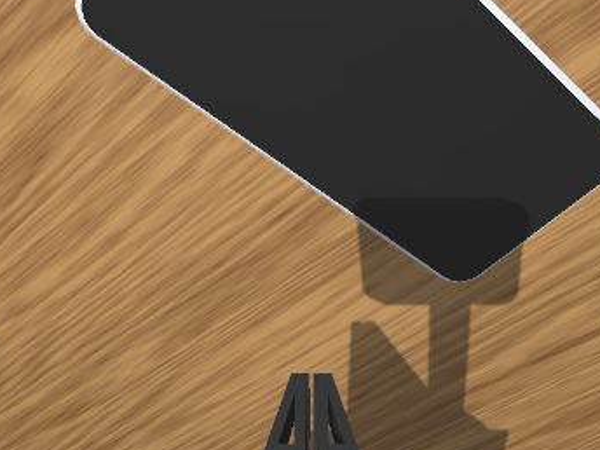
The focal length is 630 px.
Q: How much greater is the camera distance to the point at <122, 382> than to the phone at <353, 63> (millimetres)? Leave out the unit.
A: 96
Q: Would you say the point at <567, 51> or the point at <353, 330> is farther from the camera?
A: point at <353, 330>
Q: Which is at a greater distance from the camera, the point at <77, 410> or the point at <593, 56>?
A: point at <77, 410>
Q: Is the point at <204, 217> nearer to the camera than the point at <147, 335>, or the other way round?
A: point at <204, 217>
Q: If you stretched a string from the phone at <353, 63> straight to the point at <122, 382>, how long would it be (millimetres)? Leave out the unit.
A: 172
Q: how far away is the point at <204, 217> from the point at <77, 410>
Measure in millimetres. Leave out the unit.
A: 124
